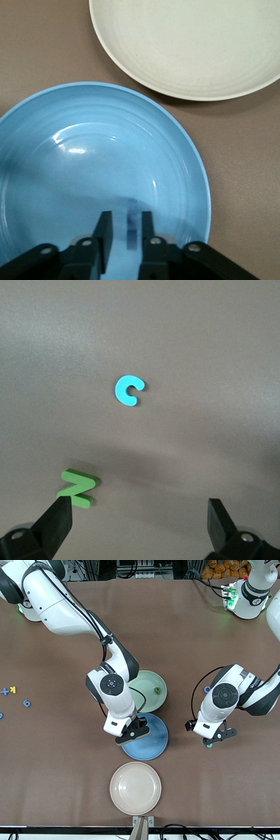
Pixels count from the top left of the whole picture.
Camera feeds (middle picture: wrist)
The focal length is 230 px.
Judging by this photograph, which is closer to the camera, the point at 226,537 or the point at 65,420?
the point at 226,537

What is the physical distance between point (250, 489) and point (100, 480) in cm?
13.7

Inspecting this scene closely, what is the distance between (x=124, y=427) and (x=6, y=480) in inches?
4.99

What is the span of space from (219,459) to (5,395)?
19.9cm

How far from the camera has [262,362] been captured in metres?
0.184

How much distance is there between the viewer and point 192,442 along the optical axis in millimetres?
201

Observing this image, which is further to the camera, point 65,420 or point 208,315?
point 65,420

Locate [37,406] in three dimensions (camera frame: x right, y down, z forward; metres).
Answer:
(-0.091, -0.012, 0.212)

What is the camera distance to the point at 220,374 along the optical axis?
19.0cm

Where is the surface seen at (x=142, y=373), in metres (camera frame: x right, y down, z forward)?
(0.003, -0.039, 0.197)

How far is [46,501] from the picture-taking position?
8.84 inches

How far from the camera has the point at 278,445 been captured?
0.632ft

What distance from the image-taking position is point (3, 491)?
0.228m

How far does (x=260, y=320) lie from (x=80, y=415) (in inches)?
6.71

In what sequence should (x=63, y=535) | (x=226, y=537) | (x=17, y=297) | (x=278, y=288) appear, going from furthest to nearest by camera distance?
(x=17, y=297)
(x=278, y=288)
(x=63, y=535)
(x=226, y=537)

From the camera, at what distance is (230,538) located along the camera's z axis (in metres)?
0.104

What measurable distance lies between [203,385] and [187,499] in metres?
0.103

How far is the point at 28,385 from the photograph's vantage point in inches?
8.27

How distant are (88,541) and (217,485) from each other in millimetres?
135

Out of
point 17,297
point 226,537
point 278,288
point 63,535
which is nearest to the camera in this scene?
point 226,537

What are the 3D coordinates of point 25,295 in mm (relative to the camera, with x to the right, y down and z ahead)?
(-95, -104, 199)

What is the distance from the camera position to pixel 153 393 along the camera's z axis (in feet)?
0.651

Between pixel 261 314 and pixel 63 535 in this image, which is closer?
pixel 63 535
